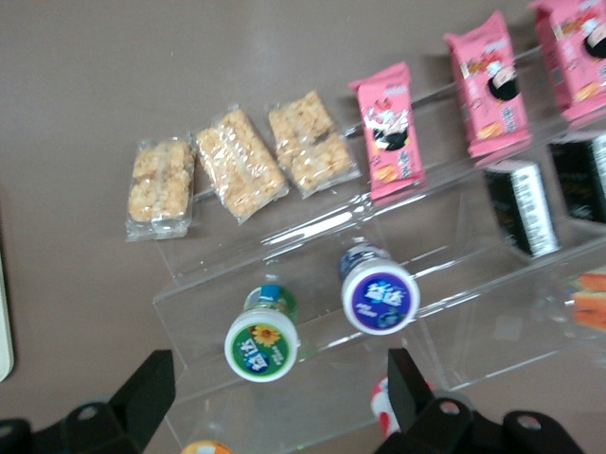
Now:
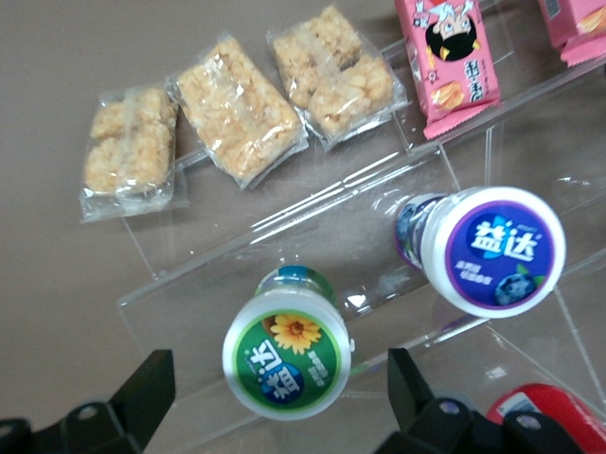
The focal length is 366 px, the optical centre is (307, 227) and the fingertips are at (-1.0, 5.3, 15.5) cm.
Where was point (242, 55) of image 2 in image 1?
[246, 125]
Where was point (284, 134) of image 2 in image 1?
[271, 190]
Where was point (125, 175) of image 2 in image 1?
[158, 210]
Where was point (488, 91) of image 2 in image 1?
[414, 172]
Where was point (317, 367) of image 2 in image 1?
[277, 354]
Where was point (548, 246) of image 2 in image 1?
[409, 298]
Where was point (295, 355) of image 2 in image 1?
[265, 347]
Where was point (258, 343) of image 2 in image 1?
[244, 340]
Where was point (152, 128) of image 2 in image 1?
[178, 175]
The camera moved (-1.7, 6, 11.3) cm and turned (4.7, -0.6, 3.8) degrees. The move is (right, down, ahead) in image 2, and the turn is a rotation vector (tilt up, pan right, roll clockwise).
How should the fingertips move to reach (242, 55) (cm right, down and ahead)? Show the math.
In image 1: (246, 125)
Lens distortion: small
With the camera's turn undone = (246, 125) rotated by (-4.7, 0.6, -3.8) degrees = (246, 161)
Parallax in y = 161 − 55 = 106 px
Pixels from centre = 161 − 227 = -66 px
Depth = (focal length × move down − pixels from centre × move ahead) / parallax = (366 × 6 − (-66) × 11.3) / 106 = (2196 − (-745.8)) / 106 = 2941.8 / 106 = 27.8 cm
Right of the camera = (x − centre x) × depth / focal length = (242 − 307) × 27.8 / 366 = -4.9 cm
Down from the camera = (y − centre y) × depth / focal length = (55 − 227) × 27.8 / 366 = -13.1 cm
Offset = (right, down, depth) − fingertips = (-4.9, -13.1, 27.8) − (-1.0, 5.3, 15.5) = (-3.9, -18.4, 12.3) cm
If I closed now, would that point be between the fingertips? no
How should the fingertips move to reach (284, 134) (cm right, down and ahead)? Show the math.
In image 1: (271, 190)
Lens distortion: small
With the camera's turn undone = (271, 190) rotated by (-4.7, 0.6, -3.8) degrees = (274, 222)
Parallax in y = 222 − 134 = 88 px
Pixels from centre = 222 − 227 = -5 px
Depth = (focal length × move down − pixels from centre × move ahead) / parallax = (366 × 6 − (-5) × 11.3) / 88 = (2196 − (-56.5)) / 88 = 2252.5 / 88 = 25.6 cm
Right of the camera = (x − centre x) × depth / focal length = (284 − 307) × 25.6 / 366 = -1.6 cm
Down from the camera = (y − centre y) × depth / focal length = (134 − 227) × 25.6 / 366 = -6.5 cm
Offset = (right, down, depth) − fingertips = (-1.6, -6.5, 25.6) − (-1.0, 5.3, 15.5) = (-0.6, -11.8, 10.1) cm
If I closed now, would that point be between the fingertips? no
